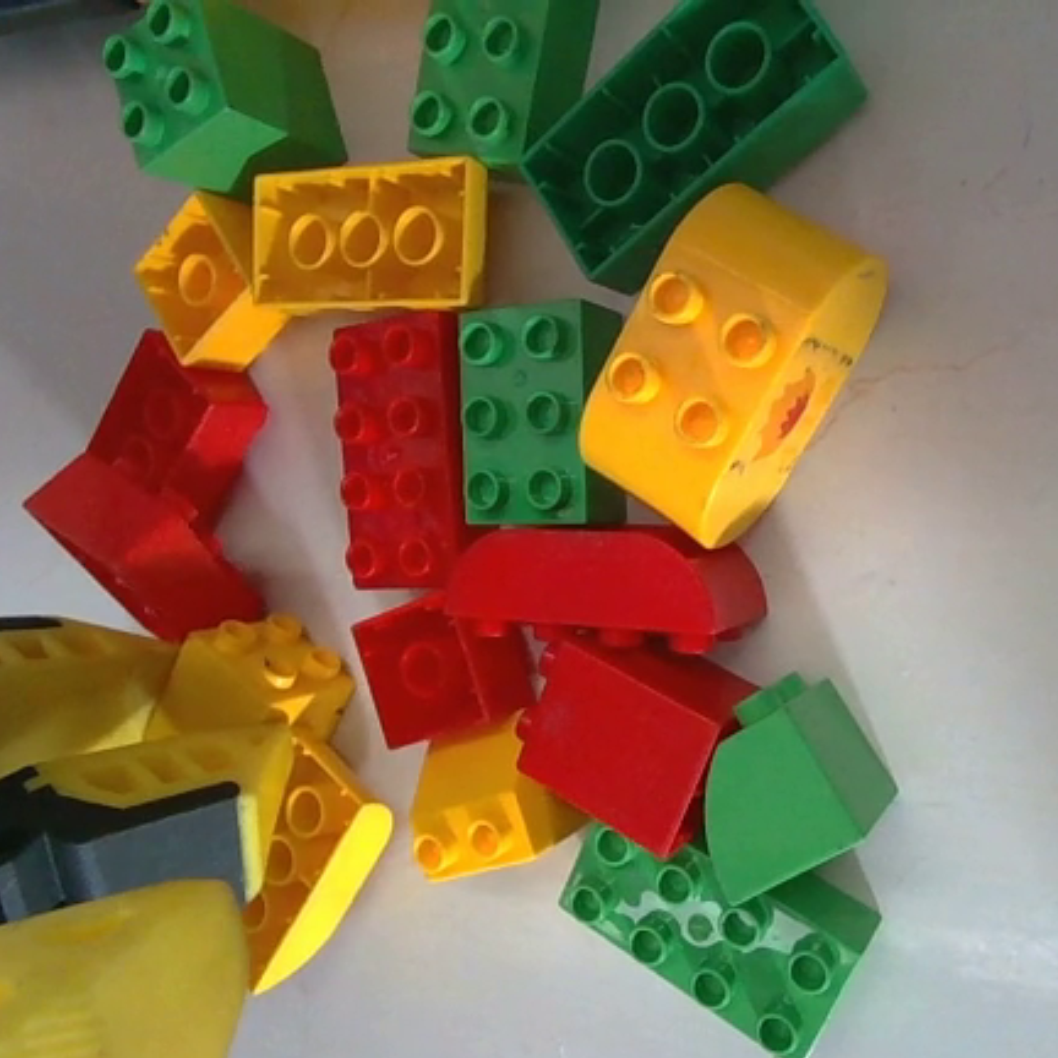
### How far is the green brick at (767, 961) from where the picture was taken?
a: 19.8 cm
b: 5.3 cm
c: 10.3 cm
a

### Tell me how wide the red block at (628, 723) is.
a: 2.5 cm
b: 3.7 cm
b

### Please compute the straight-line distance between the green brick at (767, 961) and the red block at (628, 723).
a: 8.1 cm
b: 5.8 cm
b

